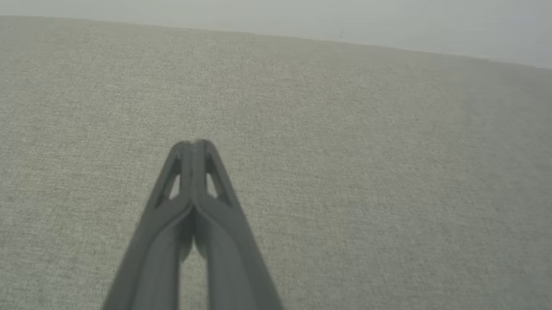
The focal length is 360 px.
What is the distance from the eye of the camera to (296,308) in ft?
0.65

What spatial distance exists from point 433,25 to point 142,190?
656mm

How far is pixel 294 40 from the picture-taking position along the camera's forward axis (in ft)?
1.53

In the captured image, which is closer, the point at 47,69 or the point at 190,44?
the point at 47,69

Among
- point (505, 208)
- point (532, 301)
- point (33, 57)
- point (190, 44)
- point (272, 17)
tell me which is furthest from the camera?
point (272, 17)

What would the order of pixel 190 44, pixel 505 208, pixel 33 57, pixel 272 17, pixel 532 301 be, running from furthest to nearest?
pixel 272 17 → pixel 190 44 → pixel 33 57 → pixel 505 208 → pixel 532 301

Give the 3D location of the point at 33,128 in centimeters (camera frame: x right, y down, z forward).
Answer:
(-18.5, -1.9, 24.4)

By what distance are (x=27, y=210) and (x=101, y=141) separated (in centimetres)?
7.1

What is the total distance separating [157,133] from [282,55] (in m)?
0.21

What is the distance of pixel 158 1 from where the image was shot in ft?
1.97

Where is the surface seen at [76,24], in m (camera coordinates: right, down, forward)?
(-0.258, -0.171, 0.417)

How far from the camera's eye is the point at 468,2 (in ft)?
2.20

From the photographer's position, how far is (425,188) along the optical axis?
278mm

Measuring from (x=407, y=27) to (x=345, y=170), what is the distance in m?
0.52

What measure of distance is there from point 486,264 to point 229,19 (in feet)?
1.80

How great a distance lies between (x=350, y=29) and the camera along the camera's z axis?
68.2cm

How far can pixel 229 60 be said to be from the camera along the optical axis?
1.257 ft

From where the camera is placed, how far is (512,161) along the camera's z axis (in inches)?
12.66

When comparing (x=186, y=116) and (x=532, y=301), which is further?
(x=186, y=116)

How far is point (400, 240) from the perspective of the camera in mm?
242

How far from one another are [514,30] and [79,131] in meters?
0.78

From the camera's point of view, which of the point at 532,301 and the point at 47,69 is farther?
the point at 47,69

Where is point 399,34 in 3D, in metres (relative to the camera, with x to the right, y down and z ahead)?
(0.228, -0.227, 0.700)
